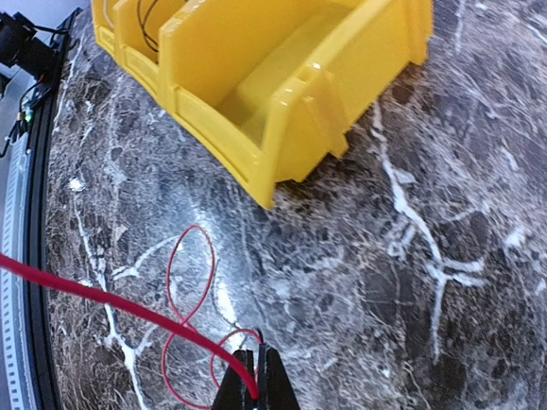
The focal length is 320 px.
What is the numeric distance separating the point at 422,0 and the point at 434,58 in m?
0.061

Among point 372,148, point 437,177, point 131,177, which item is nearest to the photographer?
point 437,177

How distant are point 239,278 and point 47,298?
227 millimetres

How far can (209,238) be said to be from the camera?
215mm

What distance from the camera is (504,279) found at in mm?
139

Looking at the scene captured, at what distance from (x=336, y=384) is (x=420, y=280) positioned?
0.072 m

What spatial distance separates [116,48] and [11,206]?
0.280 m

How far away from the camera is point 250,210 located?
21.0 centimetres

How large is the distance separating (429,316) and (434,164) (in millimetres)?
85

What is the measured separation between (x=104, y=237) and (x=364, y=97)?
236mm

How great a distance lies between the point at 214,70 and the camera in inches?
8.72

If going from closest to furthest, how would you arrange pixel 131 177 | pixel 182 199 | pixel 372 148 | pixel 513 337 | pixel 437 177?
1. pixel 513 337
2. pixel 437 177
3. pixel 372 148
4. pixel 182 199
5. pixel 131 177

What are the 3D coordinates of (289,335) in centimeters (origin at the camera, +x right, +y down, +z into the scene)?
(1.0, 7.4, 17.5)

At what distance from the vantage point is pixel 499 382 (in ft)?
0.404

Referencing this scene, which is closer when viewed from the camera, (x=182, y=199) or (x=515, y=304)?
(x=515, y=304)

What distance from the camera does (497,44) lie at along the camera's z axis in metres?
0.176

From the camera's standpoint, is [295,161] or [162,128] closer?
[295,161]

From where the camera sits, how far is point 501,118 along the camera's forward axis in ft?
0.536

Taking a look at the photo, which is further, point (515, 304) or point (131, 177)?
point (131, 177)

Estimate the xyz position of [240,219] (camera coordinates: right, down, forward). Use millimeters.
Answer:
(-22, 10, 211)

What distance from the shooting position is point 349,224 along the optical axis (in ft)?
0.600

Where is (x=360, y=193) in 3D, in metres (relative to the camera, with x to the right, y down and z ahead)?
(0.051, -0.007, 0.186)

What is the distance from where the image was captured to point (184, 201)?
0.233m
